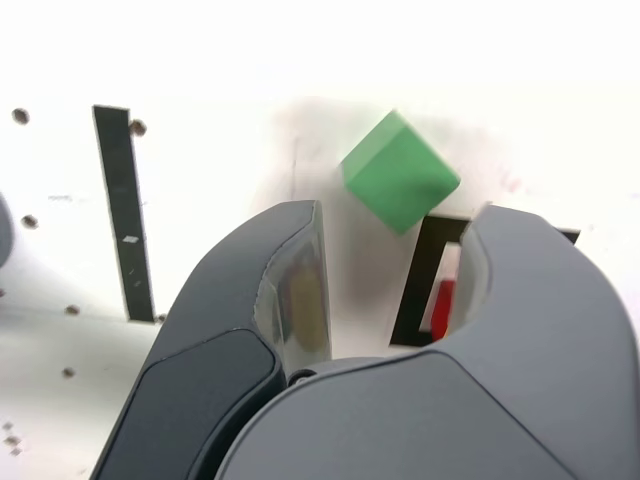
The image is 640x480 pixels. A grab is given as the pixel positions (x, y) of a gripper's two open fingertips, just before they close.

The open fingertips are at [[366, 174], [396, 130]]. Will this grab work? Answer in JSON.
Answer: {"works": false, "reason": "too_narrow"}

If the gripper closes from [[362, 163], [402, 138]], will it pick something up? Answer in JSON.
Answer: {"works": false, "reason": "too_narrow"}

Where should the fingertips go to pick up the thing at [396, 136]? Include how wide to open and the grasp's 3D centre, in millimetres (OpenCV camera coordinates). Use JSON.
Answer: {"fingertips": [[345, 114], [437, 210]], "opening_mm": 75, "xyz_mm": [41, -40, 208]}

